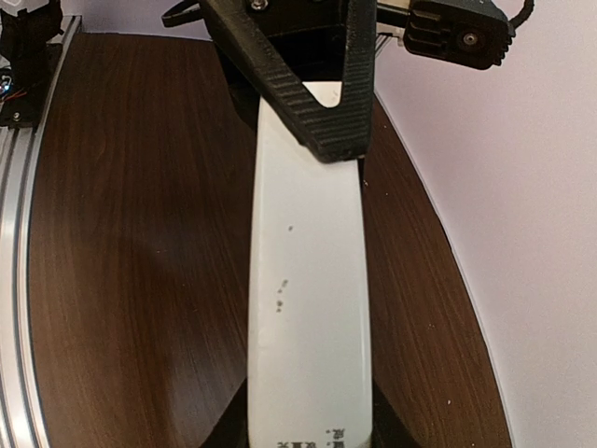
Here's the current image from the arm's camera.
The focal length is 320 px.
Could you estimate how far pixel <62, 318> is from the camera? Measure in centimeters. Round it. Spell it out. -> twenty-six centimetres
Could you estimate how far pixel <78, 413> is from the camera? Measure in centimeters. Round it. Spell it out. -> twenty-two centimetres
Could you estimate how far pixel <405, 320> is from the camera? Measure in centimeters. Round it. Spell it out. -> forty-six centimetres
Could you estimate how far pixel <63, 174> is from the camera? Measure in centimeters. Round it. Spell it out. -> thirty-two centimetres
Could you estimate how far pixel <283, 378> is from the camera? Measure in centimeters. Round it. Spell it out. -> six centimetres
